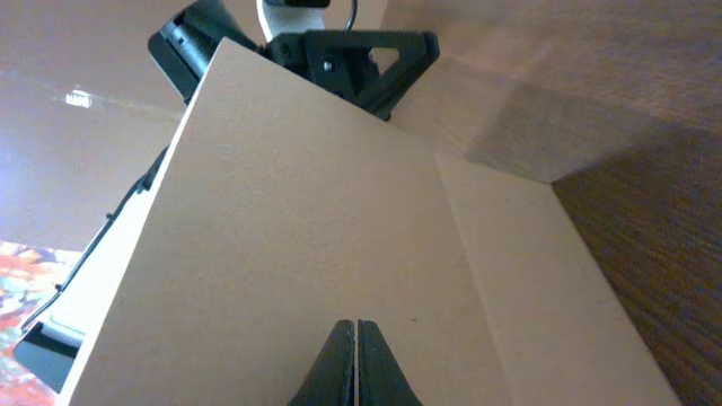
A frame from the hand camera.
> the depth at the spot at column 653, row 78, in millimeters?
It's roughly 205 millimeters from the lens.
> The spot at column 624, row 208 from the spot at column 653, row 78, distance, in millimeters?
I'd say 75 millimeters.
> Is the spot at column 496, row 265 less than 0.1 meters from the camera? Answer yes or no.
No
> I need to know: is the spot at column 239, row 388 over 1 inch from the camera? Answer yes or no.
Yes
